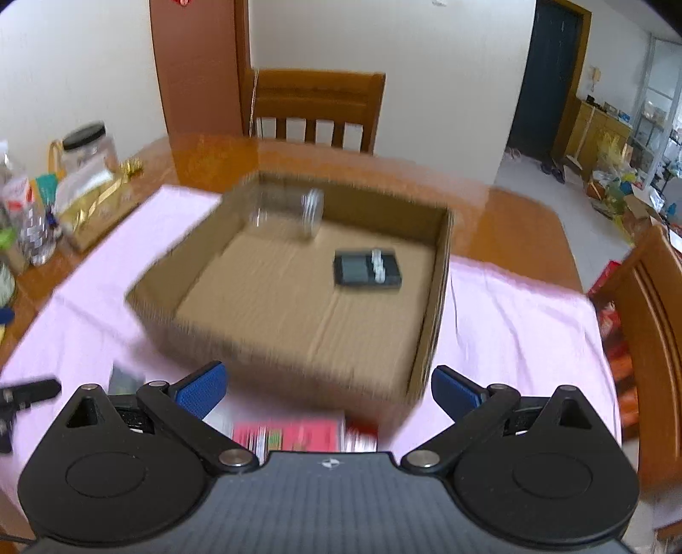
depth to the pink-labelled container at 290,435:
205 mm
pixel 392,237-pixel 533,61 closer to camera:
Pixel 392,237
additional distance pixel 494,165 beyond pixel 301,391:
1560 mm
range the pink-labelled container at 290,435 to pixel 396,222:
275 mm
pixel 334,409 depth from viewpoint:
225 mm
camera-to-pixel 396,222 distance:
377 mm
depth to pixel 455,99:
1561 mm
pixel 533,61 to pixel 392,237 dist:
3731 mm
